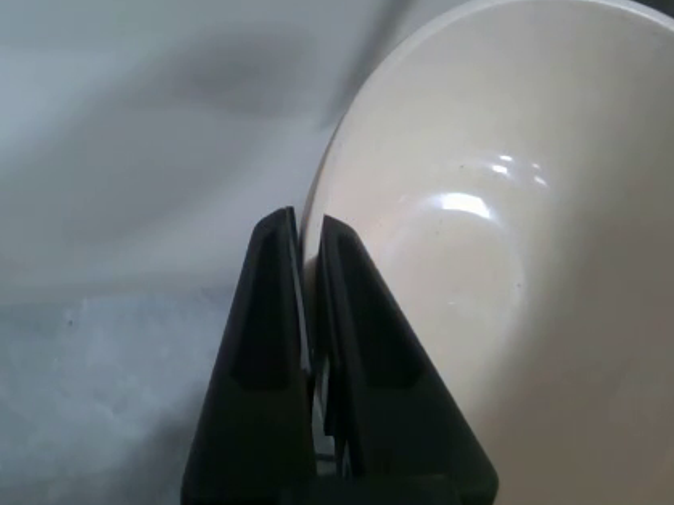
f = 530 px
Not the pixel distance, the real one: how far is the bowl near column 557, row 282 from the spot at column 267, row 369? (in centimetres)
12.4

Please tell me the depth of the bowl near column 557, row 282 as seen from the camera. (in centimetres)
17.2

Which is the more faraway one, the spot at column 521, row 44 or the spot at column 147, row 123?
spot at column 147, row 123

what depth is the spot at column 267, row 369 at
(in centimetres)
7.4

Say which is nearer to the lens: the spot at column 282, row 343 or the spot at column 156, row 370.
spot at column 282, row 343

What's the 3D distance the spot at column 156, row 370 to the spot at column 147, row 123? (in centimetres)
51.3

Find the depth of the spot at column 359, row 155. (in centimetres)
13.2

Could you estimate how far the spot at column 69, row 195 is from the camera? (in centimetres)
29.5

